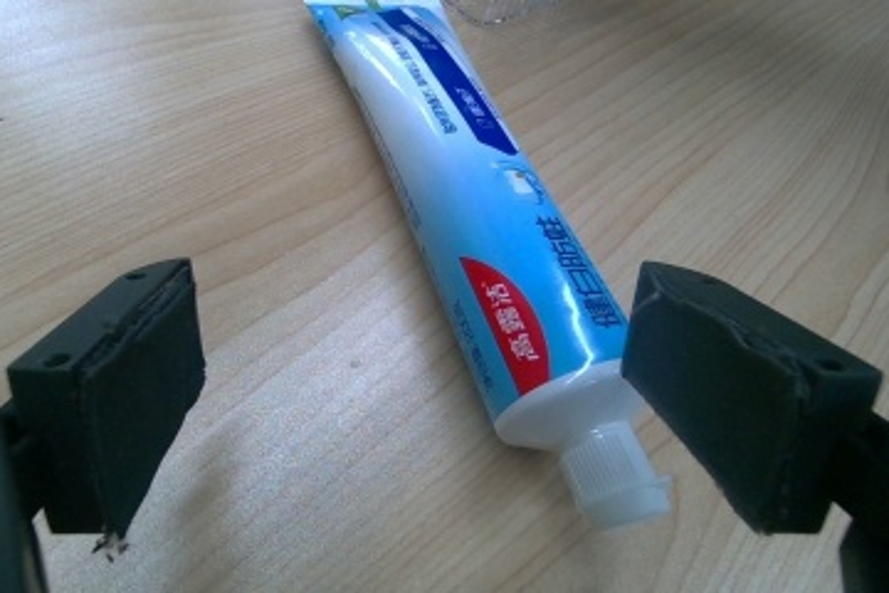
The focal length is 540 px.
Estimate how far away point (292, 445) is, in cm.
12.7
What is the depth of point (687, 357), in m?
0.080
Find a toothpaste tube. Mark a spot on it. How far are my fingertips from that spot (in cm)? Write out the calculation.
Where the fingertips would meet: at (428, 306), depth: about 11.2 cm
Toothpaste tube: at (534, 315), depth: about 11.5 cm
Forward = object depth - fingertip depth = 11.5 - 11.2 = 0.3 cm
Right of the fingertips: about 2.3 cm
Down from the fingertips: about 0.2 cm
Straight-line distance = sqrt(forward^2 + right^2 + down^2) = sqrt(0.3^2 + 2.3^2 + 0.2^2) = 2.3 cm
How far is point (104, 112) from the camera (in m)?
0.176
